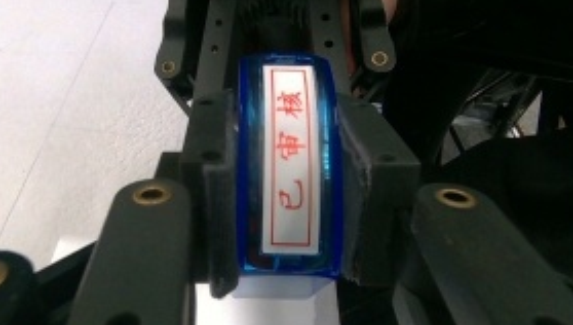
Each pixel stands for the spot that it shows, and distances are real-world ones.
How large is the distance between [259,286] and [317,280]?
1.4 centimetres

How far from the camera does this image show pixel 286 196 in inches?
3.85

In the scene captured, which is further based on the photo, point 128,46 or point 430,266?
point 128,46

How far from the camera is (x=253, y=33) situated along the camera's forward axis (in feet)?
0.57

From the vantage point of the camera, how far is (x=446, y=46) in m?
0.35

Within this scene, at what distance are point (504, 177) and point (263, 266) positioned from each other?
32.5 centimetres

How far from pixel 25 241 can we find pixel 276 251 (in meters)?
0.21

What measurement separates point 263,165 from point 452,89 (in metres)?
0.36

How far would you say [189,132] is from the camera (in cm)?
9.5

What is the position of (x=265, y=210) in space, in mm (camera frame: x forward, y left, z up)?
(97, 5, -11)

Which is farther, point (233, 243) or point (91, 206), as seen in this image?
point (91, 206)

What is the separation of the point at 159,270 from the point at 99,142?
273 millimetres

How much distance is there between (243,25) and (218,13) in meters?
0.01

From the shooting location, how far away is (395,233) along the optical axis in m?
0.09

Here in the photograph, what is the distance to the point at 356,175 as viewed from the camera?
0.303ft

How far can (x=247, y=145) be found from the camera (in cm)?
10.1

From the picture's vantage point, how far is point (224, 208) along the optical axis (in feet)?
0.28

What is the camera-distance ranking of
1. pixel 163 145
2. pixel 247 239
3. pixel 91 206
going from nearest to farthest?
pixel 247 239, pixel 91 206, pixel 163 145

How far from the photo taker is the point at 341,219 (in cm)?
9.9

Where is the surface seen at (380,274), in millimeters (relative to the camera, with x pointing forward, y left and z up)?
(95, -20, -24)

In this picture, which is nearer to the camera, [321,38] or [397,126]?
[321,38]

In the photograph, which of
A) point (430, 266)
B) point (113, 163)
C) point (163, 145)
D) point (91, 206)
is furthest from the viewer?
point (163, 145)

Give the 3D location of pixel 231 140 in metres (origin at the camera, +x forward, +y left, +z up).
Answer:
(0.096, 0.012, 0.005)
